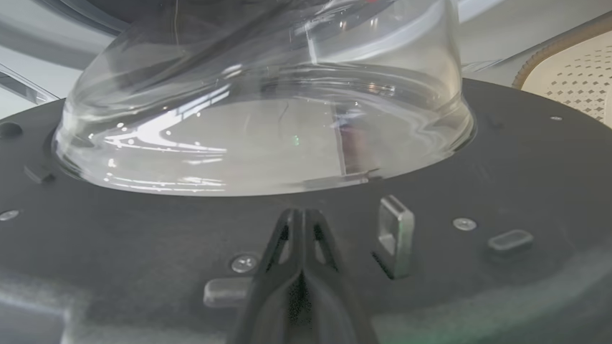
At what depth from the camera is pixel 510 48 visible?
1.496ft

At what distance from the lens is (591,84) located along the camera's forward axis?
0.386 meters

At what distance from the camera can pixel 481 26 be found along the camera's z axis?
39.2cm

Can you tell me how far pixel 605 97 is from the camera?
0.398 m

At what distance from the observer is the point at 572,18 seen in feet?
1.229

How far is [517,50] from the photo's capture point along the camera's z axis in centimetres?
46.1

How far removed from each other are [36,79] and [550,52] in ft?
1.727

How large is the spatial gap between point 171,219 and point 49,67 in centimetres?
31.1

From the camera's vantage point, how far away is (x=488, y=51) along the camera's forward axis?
1.533 feet

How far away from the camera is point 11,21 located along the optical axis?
0.917 feet

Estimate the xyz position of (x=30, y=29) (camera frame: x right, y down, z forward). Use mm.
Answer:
(-232, -120, 292)

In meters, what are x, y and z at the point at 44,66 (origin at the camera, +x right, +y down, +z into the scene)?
(-0.259, -0.105, 0.341)

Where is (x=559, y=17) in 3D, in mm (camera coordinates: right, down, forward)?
(253, -154, 374)

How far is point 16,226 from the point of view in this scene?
13.4cm
